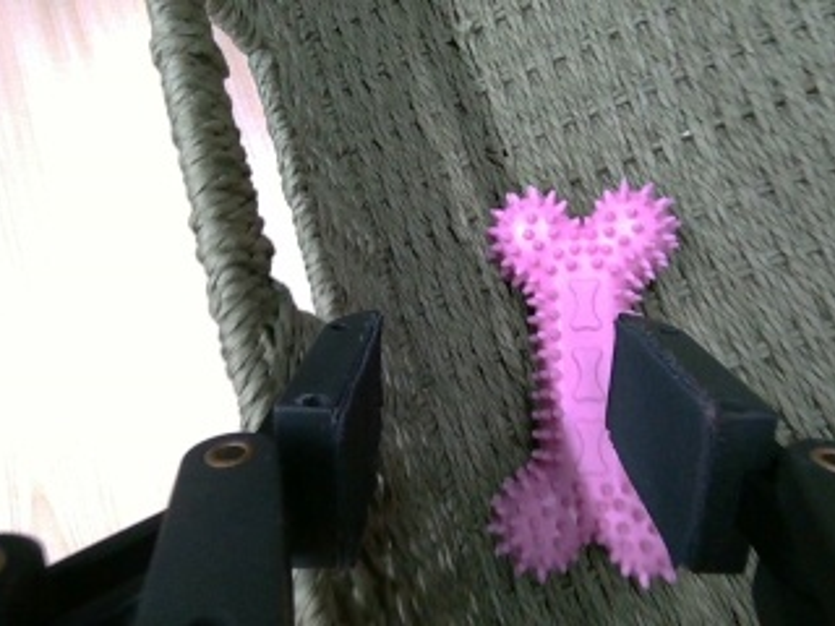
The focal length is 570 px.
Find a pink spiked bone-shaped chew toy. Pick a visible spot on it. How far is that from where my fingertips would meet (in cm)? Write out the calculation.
Where the fingertips would meet: at (485, 345), depth ≈ 11.2 cm
Pink spiked bone-shaped chew toy: at (580, 264), depth ≈ 17.2 cm
Ahead = object depth - fingertip depth = 17.2 - 11.2 = 6.0 cm
Right of the fingertips ≈ 3.4 cm
Down from the fingertips ≈ -2.1 cm
Distance = √(ahead² + right² + down²) = √(6.0² + 3.4² + (-2.1)²) = 7.2 cm
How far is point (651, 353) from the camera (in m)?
0.09
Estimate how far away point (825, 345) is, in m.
0.18
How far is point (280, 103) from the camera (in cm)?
15.3
